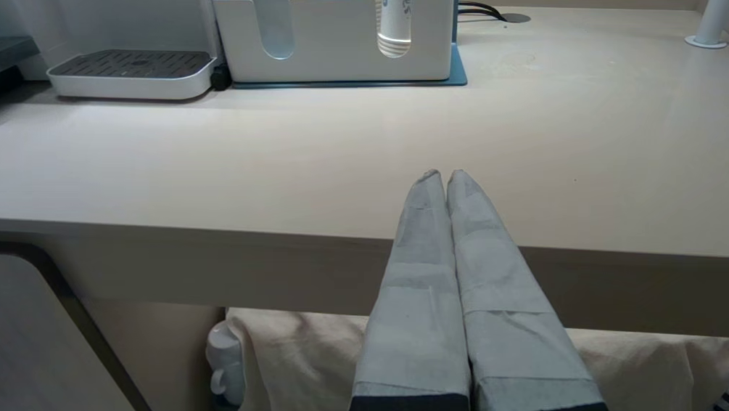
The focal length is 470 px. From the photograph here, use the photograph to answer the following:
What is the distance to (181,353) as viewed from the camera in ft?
2.13

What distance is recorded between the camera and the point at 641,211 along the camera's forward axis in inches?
14.14

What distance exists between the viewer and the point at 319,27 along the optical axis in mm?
552

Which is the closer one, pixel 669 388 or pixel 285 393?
pixel 669 388

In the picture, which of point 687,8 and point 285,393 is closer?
point 285,393

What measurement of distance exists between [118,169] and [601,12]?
0.80m

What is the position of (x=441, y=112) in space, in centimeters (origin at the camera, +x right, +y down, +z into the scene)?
(8.5, -10.3, 51.7)

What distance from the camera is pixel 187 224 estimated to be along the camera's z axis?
1.251 feet

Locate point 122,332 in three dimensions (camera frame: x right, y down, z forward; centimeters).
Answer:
(-26.2, 13.9, 53.4)

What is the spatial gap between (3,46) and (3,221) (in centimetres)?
28.1

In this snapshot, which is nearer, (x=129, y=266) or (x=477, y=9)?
(x=129, y=266)

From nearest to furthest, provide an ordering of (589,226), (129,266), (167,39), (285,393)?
(589,226) → (129,266) → (167,39) → (285,393)

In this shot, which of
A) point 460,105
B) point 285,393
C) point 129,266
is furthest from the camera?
point 285,393

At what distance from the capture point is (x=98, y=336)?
1.653ft

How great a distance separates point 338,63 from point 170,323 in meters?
0.39

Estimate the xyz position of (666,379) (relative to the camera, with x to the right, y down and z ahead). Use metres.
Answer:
(0.389, 0.224, 0.569)

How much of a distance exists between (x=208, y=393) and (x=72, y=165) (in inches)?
16.35

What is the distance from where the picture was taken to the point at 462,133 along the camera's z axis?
0.47m

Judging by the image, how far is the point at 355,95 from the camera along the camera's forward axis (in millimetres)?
563

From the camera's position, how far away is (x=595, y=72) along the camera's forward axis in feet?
1.95

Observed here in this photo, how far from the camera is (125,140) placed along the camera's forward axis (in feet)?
1.65

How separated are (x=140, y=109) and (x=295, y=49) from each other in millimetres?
189

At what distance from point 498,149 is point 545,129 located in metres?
0.07
